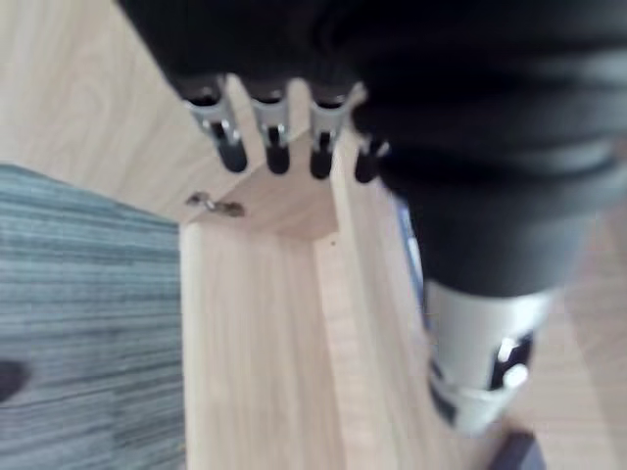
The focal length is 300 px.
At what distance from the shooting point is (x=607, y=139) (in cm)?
4.0

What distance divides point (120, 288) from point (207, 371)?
0.746ft

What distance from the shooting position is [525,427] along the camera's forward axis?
47.1 cm

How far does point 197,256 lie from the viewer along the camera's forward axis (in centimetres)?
61.6

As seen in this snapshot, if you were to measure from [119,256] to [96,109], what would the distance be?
31.5cm

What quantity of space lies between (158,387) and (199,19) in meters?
0.65

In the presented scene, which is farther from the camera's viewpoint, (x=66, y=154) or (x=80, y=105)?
(x=66, y=154)

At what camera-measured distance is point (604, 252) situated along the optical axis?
16.66 inches

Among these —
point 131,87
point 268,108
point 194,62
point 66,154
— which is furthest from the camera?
point 66,154

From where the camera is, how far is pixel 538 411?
1.518 ft

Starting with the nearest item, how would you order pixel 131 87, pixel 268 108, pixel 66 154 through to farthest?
pixel 268 108
pixel 131 87
pixel 66 154

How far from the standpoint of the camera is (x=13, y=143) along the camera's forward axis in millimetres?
408

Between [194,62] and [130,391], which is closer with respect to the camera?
[194,62]

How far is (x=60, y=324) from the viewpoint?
484 millimetres

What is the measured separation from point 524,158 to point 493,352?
1.32 inches

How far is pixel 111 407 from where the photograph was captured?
0.50 m

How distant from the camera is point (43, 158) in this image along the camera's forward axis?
17.17 inches

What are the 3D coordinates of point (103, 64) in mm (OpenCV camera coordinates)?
(-219, -179, 299)

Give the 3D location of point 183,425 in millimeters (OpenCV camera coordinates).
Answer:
(-263, 351, 566)

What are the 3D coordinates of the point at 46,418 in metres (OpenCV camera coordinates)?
(-0.415, 0.267, 0.440)

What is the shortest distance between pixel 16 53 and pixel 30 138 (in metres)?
0.15

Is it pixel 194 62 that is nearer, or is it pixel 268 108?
pixel 194 62

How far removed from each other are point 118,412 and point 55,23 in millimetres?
555
